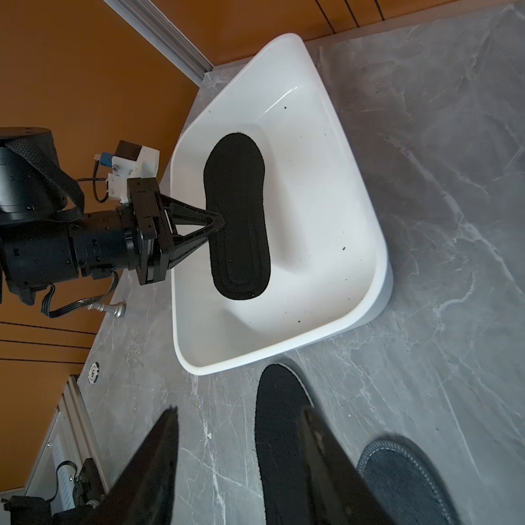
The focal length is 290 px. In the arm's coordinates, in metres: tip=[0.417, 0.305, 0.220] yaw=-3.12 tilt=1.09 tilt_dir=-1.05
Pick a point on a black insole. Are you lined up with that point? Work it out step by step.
Black insole: pixel (234, 168)
Spot straight below the gripper: (413, 413)
Gap right in the image ≈ -0.148 m
Gap up in the image ≈ 0.276 m
Image right, in the arm's axes = (cos(yaw), sin(yaw)) = (cos(-3.12), sin(-3.12)) = (-1.000, -0.022)
Image up, in the arm's axes = (-sin(yaw), cos(yaw)) = (0.022, -1.000)
Move = gap right * image right + gap up * image up = -0.148 * (-1.000, -0.022) + 0.276 * (0.022, -1.000) = (0.154, -0.273) m
Goal = tip + move = (0.417, 0.305) + (0.154, -0.273) = (0.571, 0.032) m
Distance to move = sqrt(0.154^2 + (-0.273)^2) = 0.313 m
Lined up (within 0.02 m)? 0.313 >= 0.02, so no
